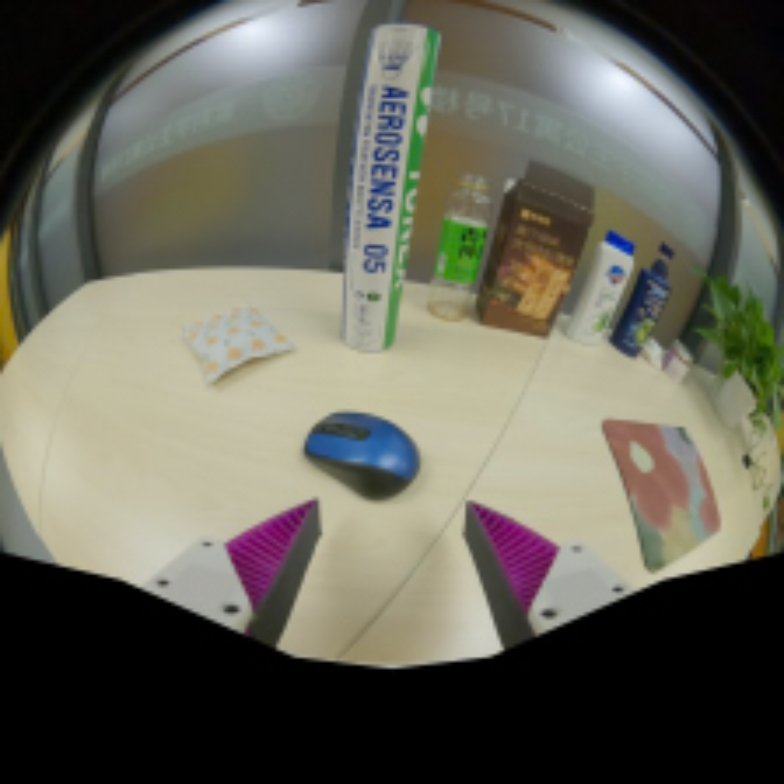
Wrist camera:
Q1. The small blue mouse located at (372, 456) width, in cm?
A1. 5.3

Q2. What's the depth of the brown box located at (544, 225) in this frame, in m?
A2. 0.315

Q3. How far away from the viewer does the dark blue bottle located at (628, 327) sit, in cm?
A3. 42.6

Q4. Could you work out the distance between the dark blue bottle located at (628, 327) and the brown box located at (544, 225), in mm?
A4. 278

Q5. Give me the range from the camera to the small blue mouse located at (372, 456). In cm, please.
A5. 21.4

